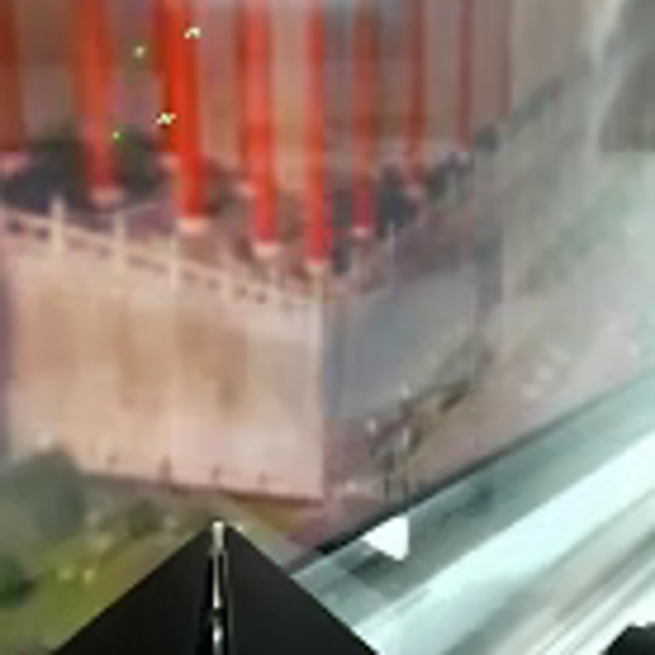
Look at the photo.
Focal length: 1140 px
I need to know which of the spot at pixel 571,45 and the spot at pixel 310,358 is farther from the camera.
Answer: The spot at pixel 571,45
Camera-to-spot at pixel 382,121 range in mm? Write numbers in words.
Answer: Four hundred fifty-six millimetres
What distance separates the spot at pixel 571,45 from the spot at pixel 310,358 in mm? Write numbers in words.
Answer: Two hundred thirty-three millimetres
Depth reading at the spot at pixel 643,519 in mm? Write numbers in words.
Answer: Seven hundred sixty-seven millimetres
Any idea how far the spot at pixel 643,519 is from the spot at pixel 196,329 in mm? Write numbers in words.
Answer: Four hundred seventy-two millimetres
